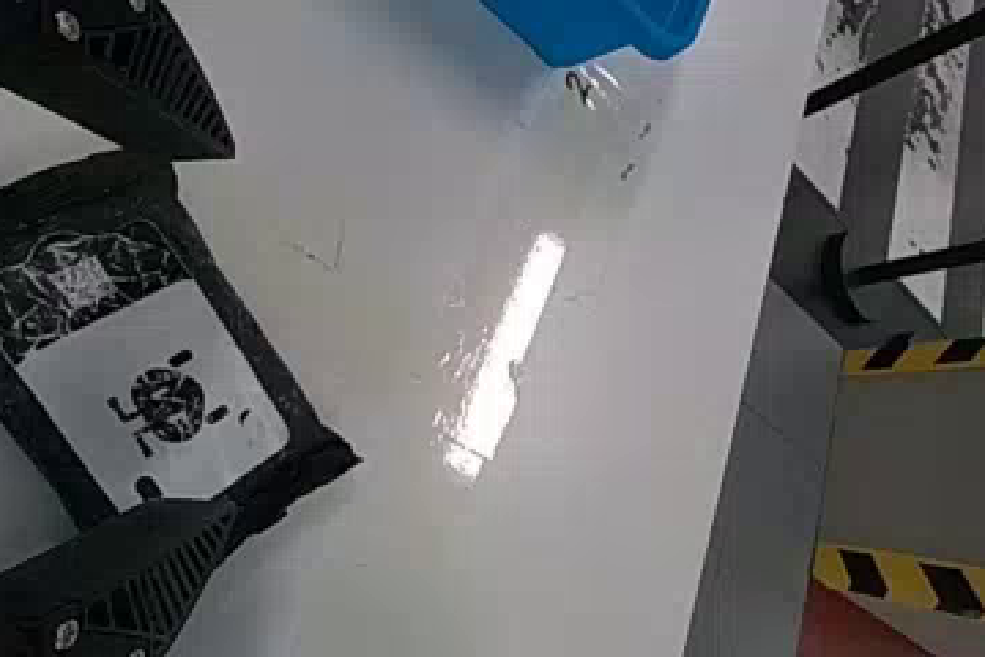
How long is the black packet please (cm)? 13.4
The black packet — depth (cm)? 18.4
